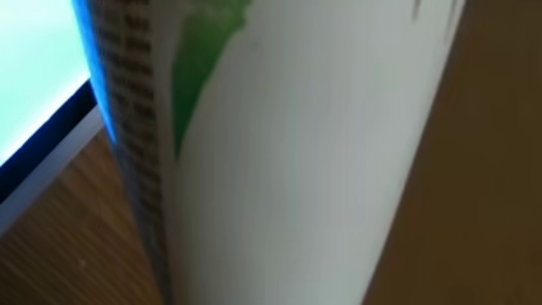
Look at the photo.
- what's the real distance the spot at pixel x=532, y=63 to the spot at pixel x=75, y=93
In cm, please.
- 16 centimetres
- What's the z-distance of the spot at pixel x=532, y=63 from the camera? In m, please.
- 0.20 metres
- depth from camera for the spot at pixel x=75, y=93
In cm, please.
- 15 centimetres
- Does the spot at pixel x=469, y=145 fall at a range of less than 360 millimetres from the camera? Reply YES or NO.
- YES
